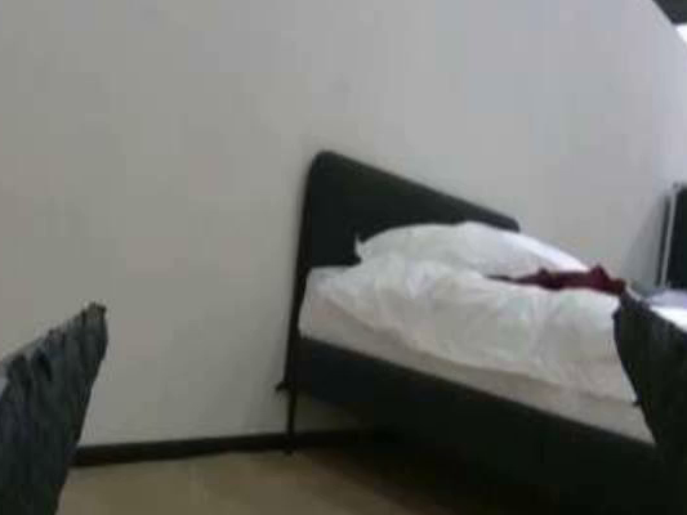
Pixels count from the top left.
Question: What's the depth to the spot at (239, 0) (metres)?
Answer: 1.959 m.

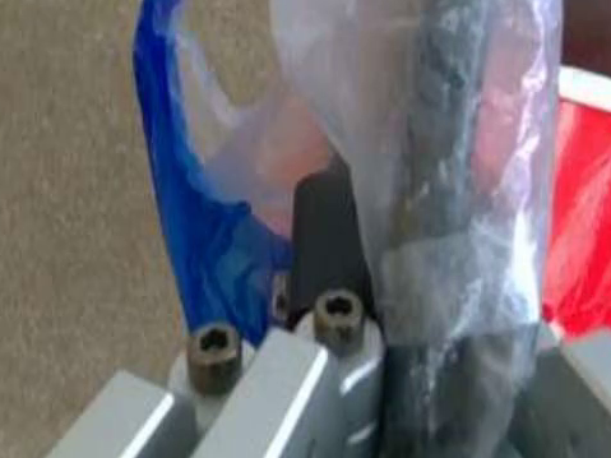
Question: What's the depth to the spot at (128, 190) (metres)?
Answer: 0.447 m.

